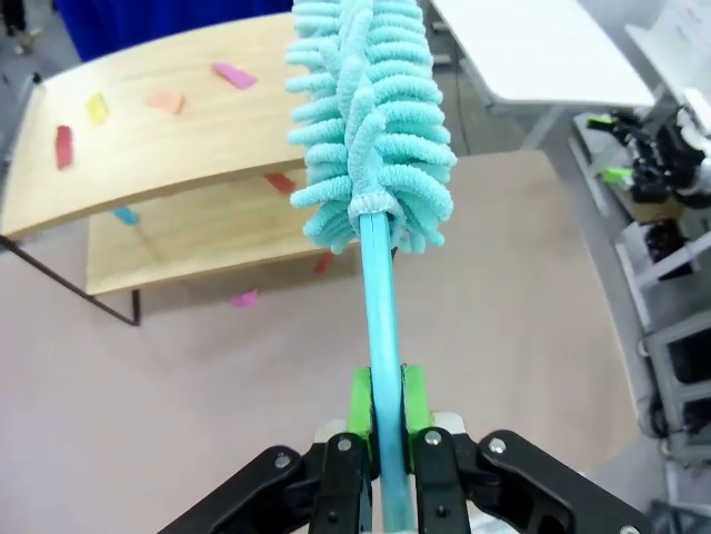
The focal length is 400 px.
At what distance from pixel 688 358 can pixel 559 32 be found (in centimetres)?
152.3

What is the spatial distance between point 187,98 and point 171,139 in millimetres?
48

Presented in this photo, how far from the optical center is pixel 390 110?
12.9 centimetres

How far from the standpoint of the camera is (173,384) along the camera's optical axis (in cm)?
54.8

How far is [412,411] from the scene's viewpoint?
0.117m

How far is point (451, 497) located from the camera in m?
0.079

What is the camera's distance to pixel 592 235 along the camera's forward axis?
6.094 feet

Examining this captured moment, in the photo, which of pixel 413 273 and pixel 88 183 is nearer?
pixel 88 183

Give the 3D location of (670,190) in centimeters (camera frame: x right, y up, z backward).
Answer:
(43.2, 11.4, -43.0)

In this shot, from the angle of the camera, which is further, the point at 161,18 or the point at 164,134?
the point at 161,18

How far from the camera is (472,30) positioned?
35.32 inches

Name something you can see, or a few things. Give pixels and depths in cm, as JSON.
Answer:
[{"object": "duster", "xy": [372, 124], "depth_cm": 12.1}]

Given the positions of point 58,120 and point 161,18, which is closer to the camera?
point 58,120

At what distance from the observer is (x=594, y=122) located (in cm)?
47.3

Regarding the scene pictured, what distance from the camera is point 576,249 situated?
0.682 meters

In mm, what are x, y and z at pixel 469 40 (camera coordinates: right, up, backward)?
(283, 589, -878)

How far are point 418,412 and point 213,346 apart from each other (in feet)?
1.701

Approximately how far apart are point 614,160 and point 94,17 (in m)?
2.368
